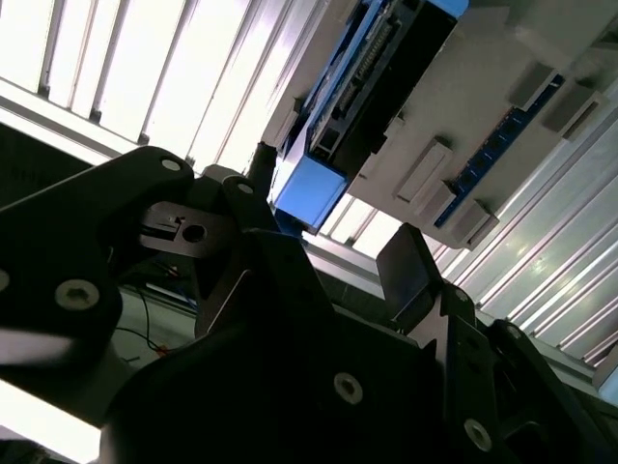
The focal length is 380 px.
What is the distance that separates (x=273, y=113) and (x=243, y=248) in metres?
0.221

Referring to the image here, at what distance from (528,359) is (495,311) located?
327 millimetres

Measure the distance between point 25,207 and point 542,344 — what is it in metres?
0.490

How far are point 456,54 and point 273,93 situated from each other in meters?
0.134

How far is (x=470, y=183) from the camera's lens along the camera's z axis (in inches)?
11.55

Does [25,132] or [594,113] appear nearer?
[594,113]

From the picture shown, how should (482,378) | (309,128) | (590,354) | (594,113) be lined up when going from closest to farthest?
(482,378), (309,128), (594,113), (590,354)

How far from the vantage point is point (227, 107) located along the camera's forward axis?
0.296 meters

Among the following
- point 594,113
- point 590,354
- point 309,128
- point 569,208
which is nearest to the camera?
point 309,128

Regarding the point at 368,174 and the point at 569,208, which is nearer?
the point at 368,174

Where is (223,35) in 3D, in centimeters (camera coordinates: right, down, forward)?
(-6.0, -13.9, 27.0)

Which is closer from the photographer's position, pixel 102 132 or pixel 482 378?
pixel 482 378

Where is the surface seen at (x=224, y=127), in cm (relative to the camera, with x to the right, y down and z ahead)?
(-6.6, -8.2, 30.4)

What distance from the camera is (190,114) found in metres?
0.299

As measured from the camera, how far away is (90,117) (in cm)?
30.1

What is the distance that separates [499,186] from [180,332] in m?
1.254

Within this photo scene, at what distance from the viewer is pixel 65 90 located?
0.290 m

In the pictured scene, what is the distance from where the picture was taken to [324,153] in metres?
0.154

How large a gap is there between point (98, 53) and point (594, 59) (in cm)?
35.7

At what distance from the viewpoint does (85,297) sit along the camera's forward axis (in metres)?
0.062

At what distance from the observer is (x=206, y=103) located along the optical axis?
0.968ft

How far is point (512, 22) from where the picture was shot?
0.146 metres

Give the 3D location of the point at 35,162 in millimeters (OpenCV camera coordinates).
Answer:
(-856, -210, 1187)
